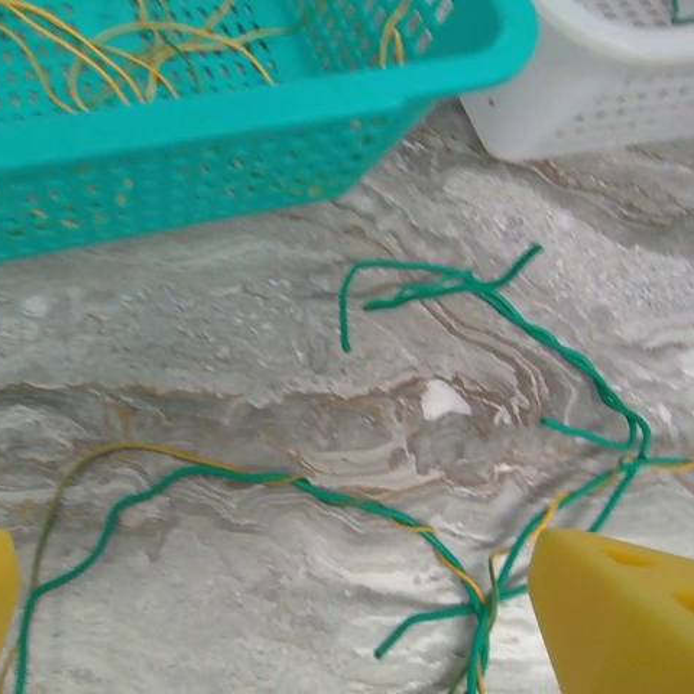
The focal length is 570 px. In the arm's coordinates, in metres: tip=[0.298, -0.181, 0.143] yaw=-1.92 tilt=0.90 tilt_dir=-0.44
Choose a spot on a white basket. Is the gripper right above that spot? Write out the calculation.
White basket: pixel (615, 78)
Going straight down, the gripper lands at: (230, 594)
Error right in the image: about 0.139 m
Error up in the image: about 0.182 m
Image right, in the arm's axes = (cos(yaw), sin(yaw)) = (cos(-1.92), sin(-1.92)) = (-0.342, -0.940)
Image up, in the arm's axes = (-sin(yaw), cos(yaw)) = (0.940, -0.342)
Move = error right * image right + error up * image up = 0.139 * (-0.342, -0.940) + 0.182 * (0.940, -0.342) = (0.124, -0.193) m
Target = tip + move = (0.298, -0.181) + (0.124, -0.193) = (0.422, -0.374) m
Length of the move = sqrt(0.124^2 + (-0.193)^2) = 0.229 m
Lined up (within 0.02 m)? 0.229 >= 0.02, so no
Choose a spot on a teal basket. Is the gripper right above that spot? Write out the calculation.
Teal basket: pixel (336, 97)
Going straight down, the gripper lands at: (230, 594)
Error right in the image: about 0.021 m
Error up in the image: about 0.128 m
Image right, in the arm's axes = (cos(yaw), sin(yaw)) = (cos(-1.92), sin(-1.92)) = (-0.342, -0.940)
Image up, in the arm's axes = (-sin(yaw), cos(yaw)) = (0.940, -0.342)
Move = error right * image right + error up * image up = 0.021 * (-0.342, -0.940) + 0.128 * (0.940, -0.342) = (0.113, -0.064) m
Target = tip + move = (0.298, -0.181) + (0.113, -0.064) = (0.411, -0.245) m
Length of the move = sqrt(0.113^2 + (-0.064)^2) = 0.130 m
Lined up (within 0.02 m)? 0.130 >= 0.02, so no
